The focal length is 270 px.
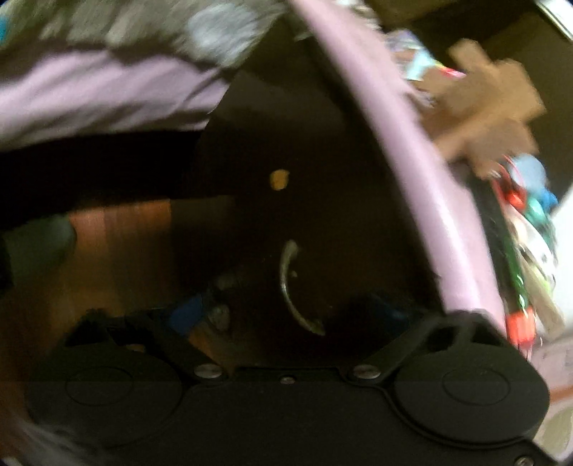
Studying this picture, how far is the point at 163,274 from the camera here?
0.444m

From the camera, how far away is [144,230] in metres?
0.446

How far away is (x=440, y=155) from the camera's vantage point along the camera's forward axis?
13.8cm

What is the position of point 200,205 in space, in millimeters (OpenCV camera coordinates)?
(-126, -41, 367)

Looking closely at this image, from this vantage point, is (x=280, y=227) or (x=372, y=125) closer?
(x=372, y=125)

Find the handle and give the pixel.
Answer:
(284,283)

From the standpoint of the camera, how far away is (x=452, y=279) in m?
0.115

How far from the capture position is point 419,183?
0.124 meters

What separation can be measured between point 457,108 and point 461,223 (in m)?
0.066

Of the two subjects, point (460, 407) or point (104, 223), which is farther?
point (104, 223)

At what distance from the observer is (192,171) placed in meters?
0.391

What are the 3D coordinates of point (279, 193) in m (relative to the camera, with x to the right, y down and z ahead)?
(-0.008, -0.034, 0.223)

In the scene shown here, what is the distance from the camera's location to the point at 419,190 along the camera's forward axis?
124 millimetres

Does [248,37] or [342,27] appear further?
[248,37]

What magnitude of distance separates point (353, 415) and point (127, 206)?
0.514 metres

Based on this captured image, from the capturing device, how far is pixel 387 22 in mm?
264

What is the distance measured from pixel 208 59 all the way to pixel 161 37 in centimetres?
7.4

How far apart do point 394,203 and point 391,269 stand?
0.038 m
